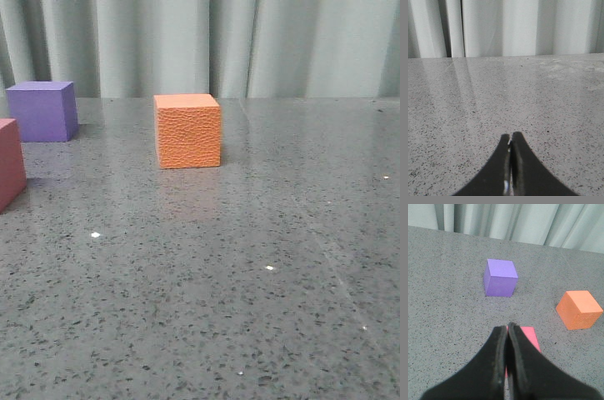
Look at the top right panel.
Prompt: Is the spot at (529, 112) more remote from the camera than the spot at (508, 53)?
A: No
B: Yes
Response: A

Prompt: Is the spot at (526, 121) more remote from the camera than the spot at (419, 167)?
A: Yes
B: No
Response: A

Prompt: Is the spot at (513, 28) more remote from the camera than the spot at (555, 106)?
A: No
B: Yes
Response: B

